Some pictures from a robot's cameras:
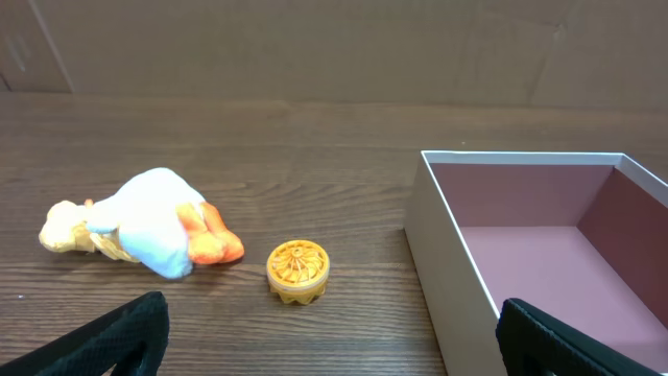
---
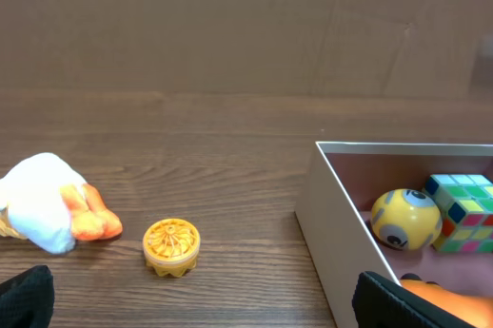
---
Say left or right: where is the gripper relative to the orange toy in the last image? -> left
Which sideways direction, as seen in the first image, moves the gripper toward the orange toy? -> left
